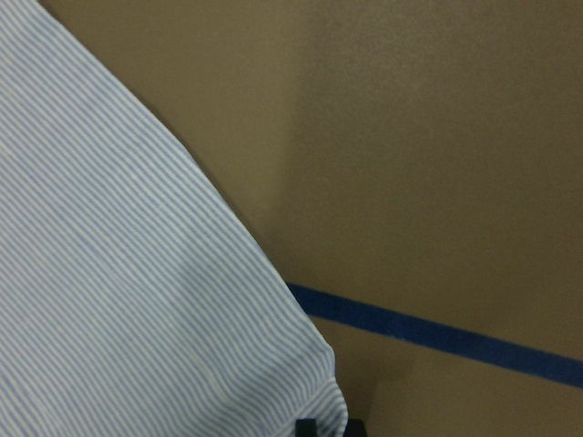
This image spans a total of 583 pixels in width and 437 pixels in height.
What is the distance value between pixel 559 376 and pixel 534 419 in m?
0.018

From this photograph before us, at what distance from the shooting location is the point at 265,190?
15.7 cm

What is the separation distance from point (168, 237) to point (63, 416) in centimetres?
8.1

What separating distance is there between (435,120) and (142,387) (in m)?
0.147

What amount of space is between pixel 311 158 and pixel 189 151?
4.6 centimetres

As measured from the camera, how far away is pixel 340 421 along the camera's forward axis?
144mm

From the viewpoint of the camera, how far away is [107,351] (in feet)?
0.527

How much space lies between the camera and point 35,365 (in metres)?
0.164

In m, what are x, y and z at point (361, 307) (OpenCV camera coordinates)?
(0.026, 0.034, 0.157)

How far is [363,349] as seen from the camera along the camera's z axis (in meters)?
0.158

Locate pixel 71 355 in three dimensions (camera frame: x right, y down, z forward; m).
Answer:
(-0.085, 0.053, 0.162)

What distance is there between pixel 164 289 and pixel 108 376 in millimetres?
40

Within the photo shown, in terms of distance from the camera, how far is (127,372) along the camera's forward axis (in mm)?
159

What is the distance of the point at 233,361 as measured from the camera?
0.155 meters

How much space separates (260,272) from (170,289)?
0.035 m

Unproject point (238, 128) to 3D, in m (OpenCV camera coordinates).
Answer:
(-0.020, -0.033, 0.157)

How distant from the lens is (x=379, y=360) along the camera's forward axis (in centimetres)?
15.7

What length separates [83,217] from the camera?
0.529ft
